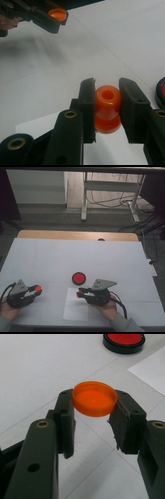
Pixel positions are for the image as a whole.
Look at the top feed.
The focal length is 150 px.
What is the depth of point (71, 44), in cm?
30.6
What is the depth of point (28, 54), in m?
0.30
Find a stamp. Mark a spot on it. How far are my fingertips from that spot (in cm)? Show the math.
Where the fingertips would meet: pixel (105, 91), depth ≈ 11.2 cm
Stamp: pixel (106, 107), depth ≈ 9.0 cm
Ahead = object depth − fingertip depth = 9.0 − 11.2 = -2.2 cm
Right of the fingertips ≈ -0.1 cm
Down from the fingertips ≈ 0.9 cm
Distance = √(ahead² + right² + down²) = √((-2.2)² + (-0.1)² + 0.9²) = 2.4 cm
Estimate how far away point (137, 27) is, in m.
0.33
